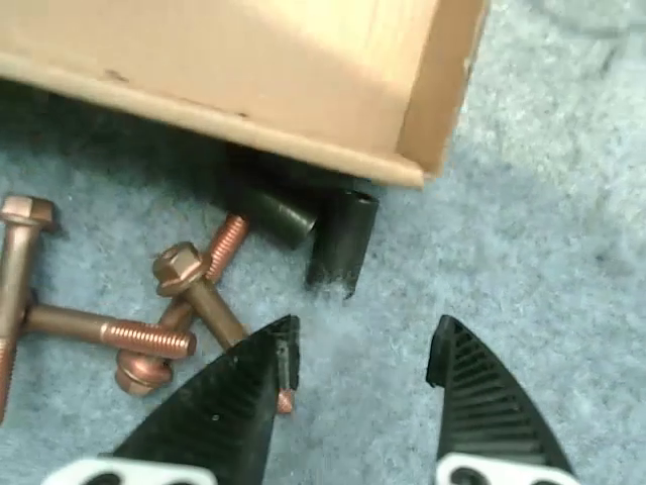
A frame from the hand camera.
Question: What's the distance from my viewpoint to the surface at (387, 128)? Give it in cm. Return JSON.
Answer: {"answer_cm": 15.4}

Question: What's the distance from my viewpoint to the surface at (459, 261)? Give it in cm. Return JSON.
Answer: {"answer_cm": 16.6}

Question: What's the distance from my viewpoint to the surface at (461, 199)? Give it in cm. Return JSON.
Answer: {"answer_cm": 16.1}

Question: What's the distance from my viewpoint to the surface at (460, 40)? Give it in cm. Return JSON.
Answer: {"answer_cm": 11.6}

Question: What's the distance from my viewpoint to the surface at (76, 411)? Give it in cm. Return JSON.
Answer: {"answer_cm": 17.7}

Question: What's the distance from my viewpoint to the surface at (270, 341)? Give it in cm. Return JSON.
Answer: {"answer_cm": 11.4}

